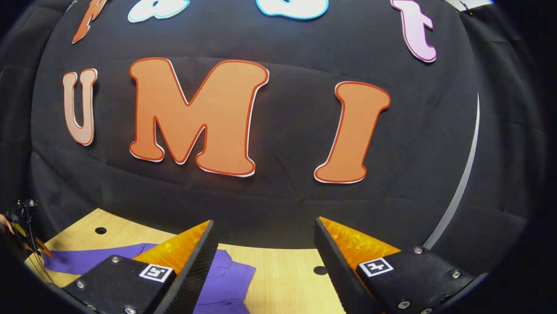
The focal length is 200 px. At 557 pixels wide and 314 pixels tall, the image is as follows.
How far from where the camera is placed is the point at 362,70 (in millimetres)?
391

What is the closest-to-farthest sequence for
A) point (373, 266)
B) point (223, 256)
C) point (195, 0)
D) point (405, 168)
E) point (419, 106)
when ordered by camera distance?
point (373, 266), point (195, 0), point (419, 106), point (405, 168), point (223, 256)

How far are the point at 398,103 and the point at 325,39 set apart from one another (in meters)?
0.267

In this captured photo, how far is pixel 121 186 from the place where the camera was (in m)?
0.489

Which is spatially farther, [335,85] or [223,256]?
[223,256]

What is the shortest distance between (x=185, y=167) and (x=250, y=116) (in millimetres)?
225

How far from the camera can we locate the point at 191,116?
39.0 cm

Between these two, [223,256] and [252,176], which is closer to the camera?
[252,176]

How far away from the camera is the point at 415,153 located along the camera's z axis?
0.497m

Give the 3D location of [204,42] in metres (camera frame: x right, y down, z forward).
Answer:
(-0.158, -0.286, 0.335)

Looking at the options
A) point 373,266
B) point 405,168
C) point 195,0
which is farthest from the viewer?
point 405,168

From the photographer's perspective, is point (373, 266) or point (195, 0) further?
point (195, 0)

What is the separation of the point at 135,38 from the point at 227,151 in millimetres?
428

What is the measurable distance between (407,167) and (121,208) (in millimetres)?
1019

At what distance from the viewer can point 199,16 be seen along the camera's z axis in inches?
12.17

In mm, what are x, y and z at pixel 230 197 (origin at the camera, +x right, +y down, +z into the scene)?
(-130, 130, 516)

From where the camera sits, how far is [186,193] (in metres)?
0.502

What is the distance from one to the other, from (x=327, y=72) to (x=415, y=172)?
1.502ft

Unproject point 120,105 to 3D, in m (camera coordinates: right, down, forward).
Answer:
(-0.412, -0.147, 0.367)

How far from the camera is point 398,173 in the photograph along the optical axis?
52.1 centimetres

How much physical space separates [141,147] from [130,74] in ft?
0.722

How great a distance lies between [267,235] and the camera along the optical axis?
2.045ft

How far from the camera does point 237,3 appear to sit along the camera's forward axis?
0.306m
